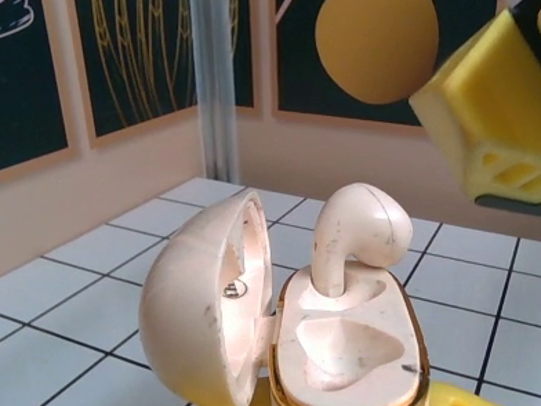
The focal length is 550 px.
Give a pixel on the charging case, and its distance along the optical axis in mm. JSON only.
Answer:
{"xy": [351, 370], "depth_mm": 79}

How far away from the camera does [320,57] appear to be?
78.8 cm

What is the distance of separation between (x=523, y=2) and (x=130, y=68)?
64.2 cm

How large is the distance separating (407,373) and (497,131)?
0.065m

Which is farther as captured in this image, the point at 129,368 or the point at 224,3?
the point at 224,3

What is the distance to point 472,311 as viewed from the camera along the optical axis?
51.9cm

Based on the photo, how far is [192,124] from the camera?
2.857 feet

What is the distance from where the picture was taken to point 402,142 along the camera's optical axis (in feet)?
2.503

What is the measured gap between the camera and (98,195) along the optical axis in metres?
0.724

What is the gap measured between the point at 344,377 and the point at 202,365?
0.80 inches

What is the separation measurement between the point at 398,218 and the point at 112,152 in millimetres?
677

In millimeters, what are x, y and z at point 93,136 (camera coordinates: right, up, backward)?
(-215, 82, -700)

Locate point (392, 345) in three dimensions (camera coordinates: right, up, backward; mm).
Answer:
(19, -22, -81)

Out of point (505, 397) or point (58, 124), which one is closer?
point (505, 397)

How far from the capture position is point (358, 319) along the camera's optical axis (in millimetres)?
86

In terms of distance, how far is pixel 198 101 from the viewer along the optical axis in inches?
34.30

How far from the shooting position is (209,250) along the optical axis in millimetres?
81

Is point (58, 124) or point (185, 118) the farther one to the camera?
point (185, 118)
